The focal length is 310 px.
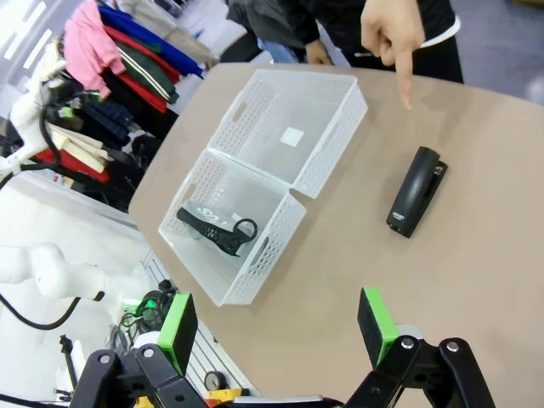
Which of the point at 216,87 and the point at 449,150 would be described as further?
the point at 216,87

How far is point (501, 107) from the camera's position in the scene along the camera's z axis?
35.3 cm

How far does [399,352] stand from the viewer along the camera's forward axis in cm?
9.0

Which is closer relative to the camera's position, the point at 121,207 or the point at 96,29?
the point at 96,29

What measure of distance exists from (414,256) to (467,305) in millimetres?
100

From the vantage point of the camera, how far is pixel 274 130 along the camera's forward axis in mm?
647

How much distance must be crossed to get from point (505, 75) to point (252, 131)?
4.788 ft

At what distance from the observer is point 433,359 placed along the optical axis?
0.294ft

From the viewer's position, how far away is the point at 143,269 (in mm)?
1042

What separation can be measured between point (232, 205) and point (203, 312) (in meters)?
0.229

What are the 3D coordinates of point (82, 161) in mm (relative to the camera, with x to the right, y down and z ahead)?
(-1237, -311, 1741)

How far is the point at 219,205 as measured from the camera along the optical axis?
0.670 m

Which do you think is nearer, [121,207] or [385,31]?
[385,31]

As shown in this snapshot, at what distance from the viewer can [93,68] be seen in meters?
1.428

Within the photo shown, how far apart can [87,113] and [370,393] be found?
2.056 m

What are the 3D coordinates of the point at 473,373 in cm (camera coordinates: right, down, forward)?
(6.4, 5.2, 7.3)

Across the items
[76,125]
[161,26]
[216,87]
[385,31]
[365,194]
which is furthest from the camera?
[161,26]

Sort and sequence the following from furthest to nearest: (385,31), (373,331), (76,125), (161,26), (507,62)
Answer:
(161,26), (76,125), (507,62), (385,31), (373,331)

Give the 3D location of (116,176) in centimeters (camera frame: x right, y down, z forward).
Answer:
(-145.3, -31.1, 263.2)

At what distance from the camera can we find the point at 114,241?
6.359 ft

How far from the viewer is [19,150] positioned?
68.8 centimetres

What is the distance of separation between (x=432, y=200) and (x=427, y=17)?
38.4 cm

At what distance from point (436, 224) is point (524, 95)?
138.5cm
